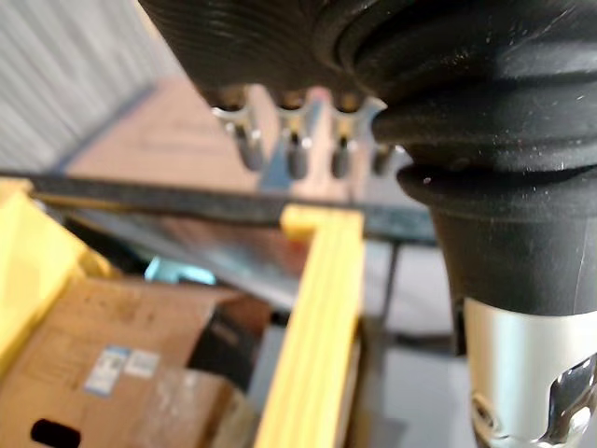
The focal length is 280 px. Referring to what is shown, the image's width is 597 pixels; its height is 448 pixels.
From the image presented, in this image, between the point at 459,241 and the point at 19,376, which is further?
the point at 19,376

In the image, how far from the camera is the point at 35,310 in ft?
1.44

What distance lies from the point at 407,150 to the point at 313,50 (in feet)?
0.12

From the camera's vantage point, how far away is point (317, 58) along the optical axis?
0.07 metres

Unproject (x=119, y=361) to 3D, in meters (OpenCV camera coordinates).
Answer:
(-0.259, 0.177, 0.388)

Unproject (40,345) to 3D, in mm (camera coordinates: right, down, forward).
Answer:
(-390, 164, 407)

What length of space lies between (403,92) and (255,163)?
0.13 meters

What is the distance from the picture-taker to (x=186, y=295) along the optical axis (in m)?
0.44

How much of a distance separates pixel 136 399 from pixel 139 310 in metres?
0.12

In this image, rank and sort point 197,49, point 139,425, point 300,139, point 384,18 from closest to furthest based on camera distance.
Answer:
1. point 384,18
2. point 197,49
3. point 300,139
4. point 139,425

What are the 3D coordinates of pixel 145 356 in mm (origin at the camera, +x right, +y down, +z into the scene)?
(-226, 170, 390)

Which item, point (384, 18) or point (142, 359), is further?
point (142, 359)

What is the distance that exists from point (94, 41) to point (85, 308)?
2.125ft

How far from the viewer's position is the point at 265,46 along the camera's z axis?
74 mm

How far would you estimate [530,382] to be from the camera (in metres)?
0.06

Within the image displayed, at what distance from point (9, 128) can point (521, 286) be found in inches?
32.21

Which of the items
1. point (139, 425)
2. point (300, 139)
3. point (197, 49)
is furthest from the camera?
point (139, 425)

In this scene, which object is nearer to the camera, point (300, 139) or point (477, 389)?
point (477, 389)

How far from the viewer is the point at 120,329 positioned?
41.4 centimetres

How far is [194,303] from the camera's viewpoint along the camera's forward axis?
431 mm

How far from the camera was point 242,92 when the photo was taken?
109mm

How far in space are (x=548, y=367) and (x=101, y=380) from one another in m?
0.48

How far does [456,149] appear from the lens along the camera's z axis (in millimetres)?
56
